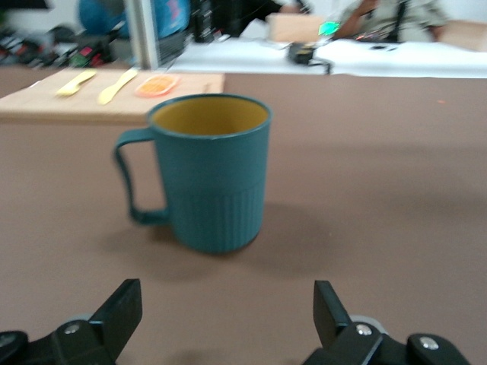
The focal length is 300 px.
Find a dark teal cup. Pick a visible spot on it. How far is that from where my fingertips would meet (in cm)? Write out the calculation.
Where the fingertips would meet: pixel (227, 297), depth ≈ 16.4 cm
Dark teal cup: pixel (210, 137), depth ≈ 17.0 cm
Forward = object depth - fingertip depth = 17.0 - 16.4 = 0.6 cm
Right of the fingertips ≈ -1.0 cm
Down from the fingertips ≈ -9.0 cm
Total distance = √(forward² + right² + down²) = √(0.6² + (-1.0)² + (-9.0)²) = 9.1 cm
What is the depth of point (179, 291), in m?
0.193
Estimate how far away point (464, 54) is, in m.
1.074
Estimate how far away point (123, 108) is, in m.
0.427
